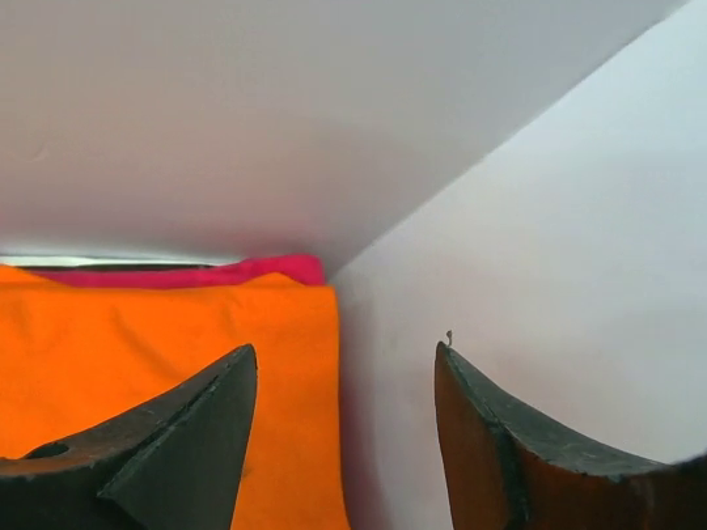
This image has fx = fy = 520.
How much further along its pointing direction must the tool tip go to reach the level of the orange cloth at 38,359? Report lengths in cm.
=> 4.1 centimeters
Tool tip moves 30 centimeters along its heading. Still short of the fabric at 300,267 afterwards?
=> no
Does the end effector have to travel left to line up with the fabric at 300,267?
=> yes
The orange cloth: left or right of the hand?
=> left
